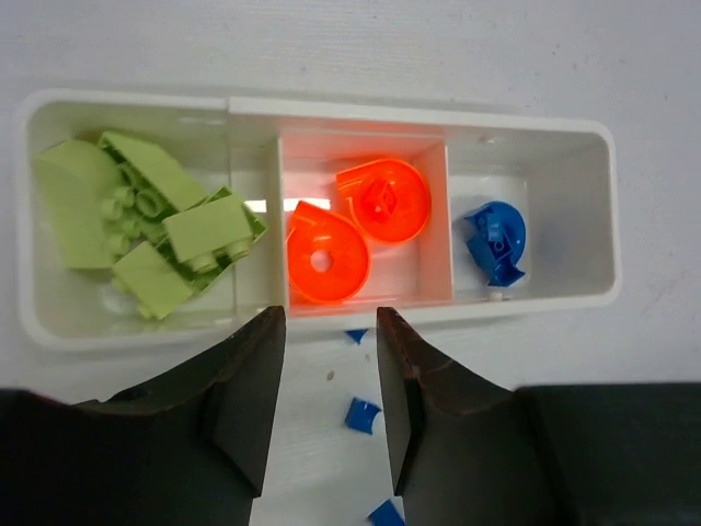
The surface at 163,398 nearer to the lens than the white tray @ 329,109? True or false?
True.

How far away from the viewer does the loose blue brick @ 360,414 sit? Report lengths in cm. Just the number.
24.6

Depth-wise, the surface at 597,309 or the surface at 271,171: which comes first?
surface at 271,171

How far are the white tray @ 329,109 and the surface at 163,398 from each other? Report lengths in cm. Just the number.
15.0

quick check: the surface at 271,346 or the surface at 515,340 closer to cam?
surface at 271,346

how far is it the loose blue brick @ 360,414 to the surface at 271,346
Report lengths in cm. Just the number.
14.2

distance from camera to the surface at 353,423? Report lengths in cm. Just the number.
24.5

